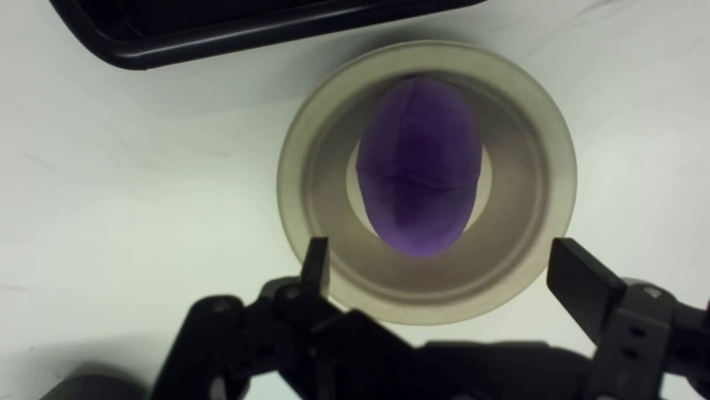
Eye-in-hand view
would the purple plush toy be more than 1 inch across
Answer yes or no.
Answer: Yes
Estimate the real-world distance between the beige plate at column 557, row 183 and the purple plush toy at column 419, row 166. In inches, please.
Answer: 3.5 inches
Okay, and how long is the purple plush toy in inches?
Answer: 3.3 inches
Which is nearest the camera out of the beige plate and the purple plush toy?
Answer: The purple plush toy
